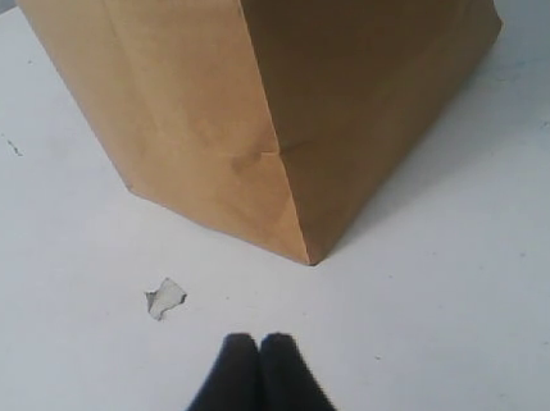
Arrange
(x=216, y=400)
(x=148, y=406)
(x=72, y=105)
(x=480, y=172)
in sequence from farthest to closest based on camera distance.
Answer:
(x=72, y=105) → (x=480, y=172) → (x=148, y=406) → (x=216, y=400)

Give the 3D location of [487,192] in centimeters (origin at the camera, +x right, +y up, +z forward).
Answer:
(10.6, 0.6, 32.2)

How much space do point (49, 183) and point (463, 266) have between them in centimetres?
26.8

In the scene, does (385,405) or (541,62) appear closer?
(385,405)

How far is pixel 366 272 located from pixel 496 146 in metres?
0.106

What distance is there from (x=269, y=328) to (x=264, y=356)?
0.614 feet

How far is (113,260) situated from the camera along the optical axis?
1.139 feet

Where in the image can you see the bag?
[264, 76]

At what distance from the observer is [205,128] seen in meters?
0.270

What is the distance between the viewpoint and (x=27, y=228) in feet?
1.262

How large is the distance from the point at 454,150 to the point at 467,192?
0.034 meters

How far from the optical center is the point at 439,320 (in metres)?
0.276

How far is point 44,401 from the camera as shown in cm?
29.0

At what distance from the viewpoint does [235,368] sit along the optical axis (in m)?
0.100

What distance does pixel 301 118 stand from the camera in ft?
0.839

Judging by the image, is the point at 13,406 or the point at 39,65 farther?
the point at 39,65

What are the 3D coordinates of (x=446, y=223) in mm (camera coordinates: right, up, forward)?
(84, -9, 314)

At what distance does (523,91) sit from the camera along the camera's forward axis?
14.61 inches
